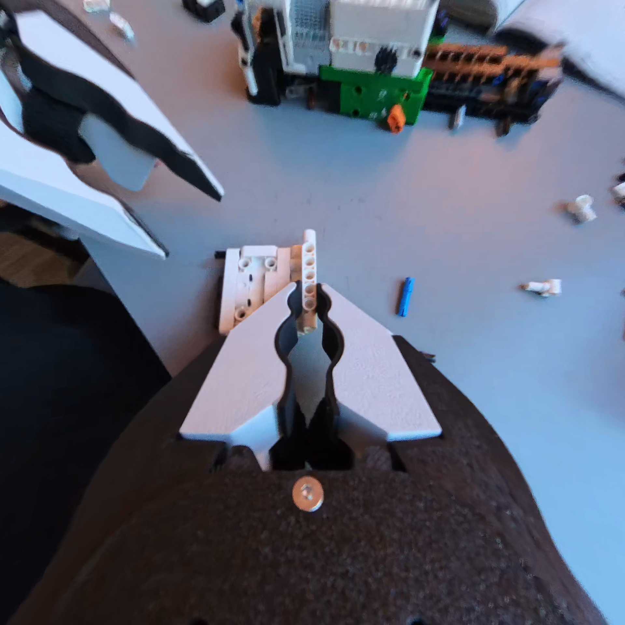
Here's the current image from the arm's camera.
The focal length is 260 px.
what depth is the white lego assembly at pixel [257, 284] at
6.3 inches

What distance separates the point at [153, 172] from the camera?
7.8 inches

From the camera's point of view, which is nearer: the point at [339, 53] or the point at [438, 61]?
the point at [339, 53]

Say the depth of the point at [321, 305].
4.8 inches

